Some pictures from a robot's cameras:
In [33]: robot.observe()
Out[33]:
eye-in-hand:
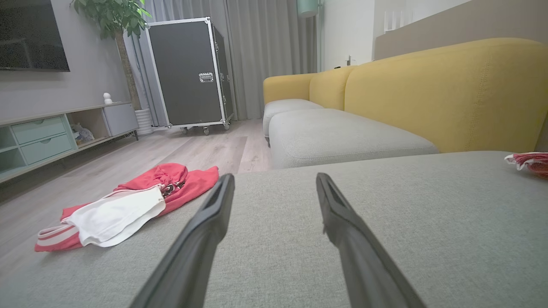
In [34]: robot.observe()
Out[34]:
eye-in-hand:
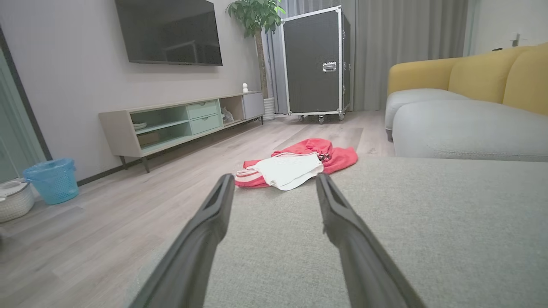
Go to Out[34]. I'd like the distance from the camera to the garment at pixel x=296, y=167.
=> 0.43 m
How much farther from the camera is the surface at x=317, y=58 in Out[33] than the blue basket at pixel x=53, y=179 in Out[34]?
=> 2.22 m
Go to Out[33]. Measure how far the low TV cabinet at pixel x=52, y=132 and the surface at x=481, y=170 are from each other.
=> 2.49 m
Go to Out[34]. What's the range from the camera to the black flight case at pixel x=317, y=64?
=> 2.56 m
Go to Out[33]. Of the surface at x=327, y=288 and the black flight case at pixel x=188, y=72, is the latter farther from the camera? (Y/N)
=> Y
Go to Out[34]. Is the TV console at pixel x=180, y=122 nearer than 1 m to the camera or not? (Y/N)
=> N
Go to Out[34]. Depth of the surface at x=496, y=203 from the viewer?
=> 0.27 m
